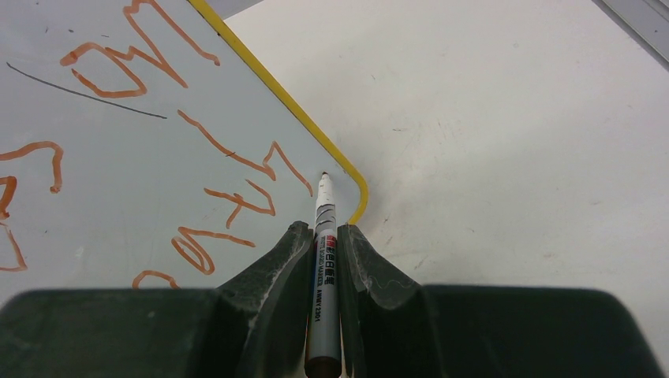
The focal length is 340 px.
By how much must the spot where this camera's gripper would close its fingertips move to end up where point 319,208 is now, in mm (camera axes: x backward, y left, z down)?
(-8, 3, -9)

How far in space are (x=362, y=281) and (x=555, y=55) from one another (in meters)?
0.272

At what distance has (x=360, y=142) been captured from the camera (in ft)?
0.919

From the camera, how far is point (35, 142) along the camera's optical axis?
5.35 inches

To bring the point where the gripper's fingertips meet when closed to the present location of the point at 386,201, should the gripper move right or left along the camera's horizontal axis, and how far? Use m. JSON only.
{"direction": "right", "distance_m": 0.043}

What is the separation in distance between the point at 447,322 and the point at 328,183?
16.2cm

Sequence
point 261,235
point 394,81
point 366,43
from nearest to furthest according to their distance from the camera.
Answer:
point 261,235 < point 394,81 < point 366,43

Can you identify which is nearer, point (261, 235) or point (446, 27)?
point (261, 235)

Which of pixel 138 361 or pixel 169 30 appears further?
pixel 169 30

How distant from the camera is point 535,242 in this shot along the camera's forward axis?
0.690ft

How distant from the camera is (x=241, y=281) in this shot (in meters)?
0.082

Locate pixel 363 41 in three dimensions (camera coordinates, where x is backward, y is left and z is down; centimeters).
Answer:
(-32.8, -3.0, -14.2)

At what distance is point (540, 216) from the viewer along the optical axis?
21.6 centimetres

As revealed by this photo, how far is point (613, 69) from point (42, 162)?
1.128ft

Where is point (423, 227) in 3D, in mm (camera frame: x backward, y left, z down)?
(-236, -63, 27)

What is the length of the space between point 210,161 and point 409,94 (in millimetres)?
181

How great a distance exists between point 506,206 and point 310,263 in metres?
0.164

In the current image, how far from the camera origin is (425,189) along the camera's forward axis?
0.247 m

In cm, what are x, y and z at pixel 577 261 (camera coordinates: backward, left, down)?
(-19.9, -14.5, 4.3)

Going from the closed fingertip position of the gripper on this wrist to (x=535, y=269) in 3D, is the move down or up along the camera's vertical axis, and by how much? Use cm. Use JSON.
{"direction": "down", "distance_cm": 3.1}

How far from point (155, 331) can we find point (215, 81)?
6.11 inches

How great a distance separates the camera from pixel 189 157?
0.168 m

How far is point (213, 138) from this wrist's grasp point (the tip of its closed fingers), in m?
0.075

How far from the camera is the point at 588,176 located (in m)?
0.217

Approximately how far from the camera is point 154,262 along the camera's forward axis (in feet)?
0.567

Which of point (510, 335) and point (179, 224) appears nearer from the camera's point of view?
point (510, 335)

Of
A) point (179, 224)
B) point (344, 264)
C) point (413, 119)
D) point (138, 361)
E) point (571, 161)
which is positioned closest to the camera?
point (138, 361)
